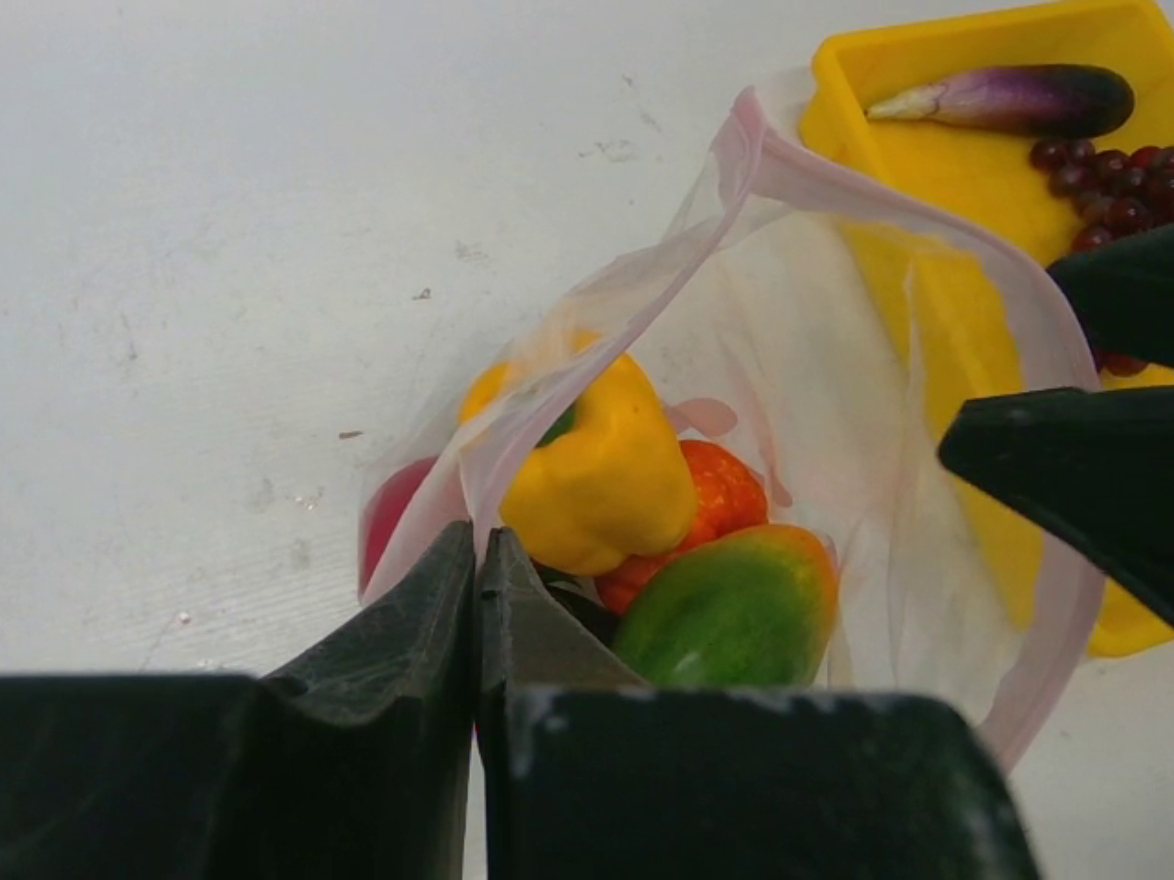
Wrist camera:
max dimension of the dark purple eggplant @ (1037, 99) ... 165 mm
